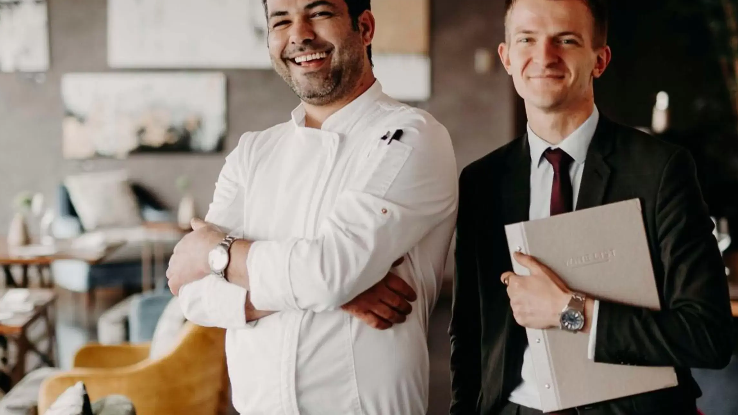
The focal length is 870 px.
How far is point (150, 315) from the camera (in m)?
4.44
